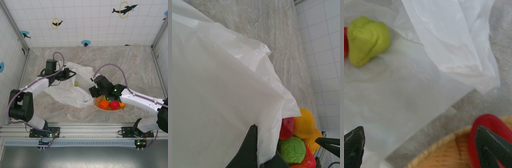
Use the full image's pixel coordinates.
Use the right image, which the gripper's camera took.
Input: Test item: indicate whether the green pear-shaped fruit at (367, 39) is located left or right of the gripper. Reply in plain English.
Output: My answer: left.
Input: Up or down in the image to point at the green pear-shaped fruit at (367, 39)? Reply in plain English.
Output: Should be up.
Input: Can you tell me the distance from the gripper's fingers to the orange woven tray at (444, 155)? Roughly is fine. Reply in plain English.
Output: Looks like 117 millimetres.
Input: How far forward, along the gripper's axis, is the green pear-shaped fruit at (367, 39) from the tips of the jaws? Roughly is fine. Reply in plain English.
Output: About 153 millimetres.
